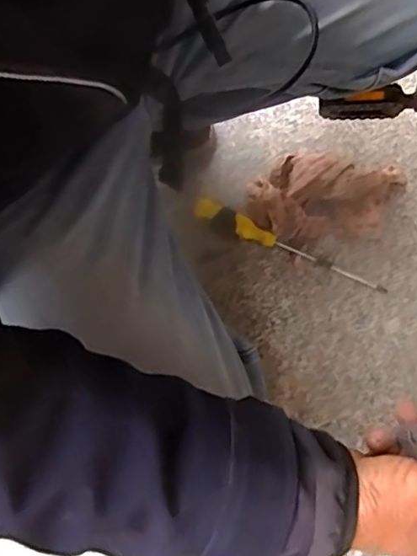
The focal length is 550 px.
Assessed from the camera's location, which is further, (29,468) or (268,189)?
(268,189)

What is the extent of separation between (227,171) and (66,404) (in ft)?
1.59

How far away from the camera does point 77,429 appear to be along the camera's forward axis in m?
0.30

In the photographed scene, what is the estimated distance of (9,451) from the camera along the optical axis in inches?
11.00

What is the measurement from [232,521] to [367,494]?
0.08m

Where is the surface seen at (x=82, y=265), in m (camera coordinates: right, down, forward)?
(-0.092, -0.010, 0.430)

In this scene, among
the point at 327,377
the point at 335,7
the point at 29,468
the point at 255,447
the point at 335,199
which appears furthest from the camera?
the point at 335,199

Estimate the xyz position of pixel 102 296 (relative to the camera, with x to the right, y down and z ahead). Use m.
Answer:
(-0.078, 0.012, 0.433)

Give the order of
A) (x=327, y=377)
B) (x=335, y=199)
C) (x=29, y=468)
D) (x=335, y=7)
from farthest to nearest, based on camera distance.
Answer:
(x=335, y=199) → (x=327, y=377) → (x=335, y=7) → (x=29, y=468)

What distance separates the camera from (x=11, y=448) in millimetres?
280

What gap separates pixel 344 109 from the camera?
1.922 ft

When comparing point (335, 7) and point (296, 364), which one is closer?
point (335, 7)

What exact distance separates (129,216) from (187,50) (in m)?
0.15

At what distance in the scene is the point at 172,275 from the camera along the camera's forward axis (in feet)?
1.59

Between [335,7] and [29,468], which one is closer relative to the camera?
[29,468]

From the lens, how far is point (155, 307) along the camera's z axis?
45.9cm

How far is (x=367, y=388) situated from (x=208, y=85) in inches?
14.19

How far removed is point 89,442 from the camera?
0.969 ft

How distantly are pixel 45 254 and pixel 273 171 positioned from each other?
13.92 inches

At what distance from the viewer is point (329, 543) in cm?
30.4

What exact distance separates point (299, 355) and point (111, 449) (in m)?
0.36

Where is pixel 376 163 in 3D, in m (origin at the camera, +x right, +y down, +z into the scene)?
(0.226, -0.155, 0.707)

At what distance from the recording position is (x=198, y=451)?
315mm
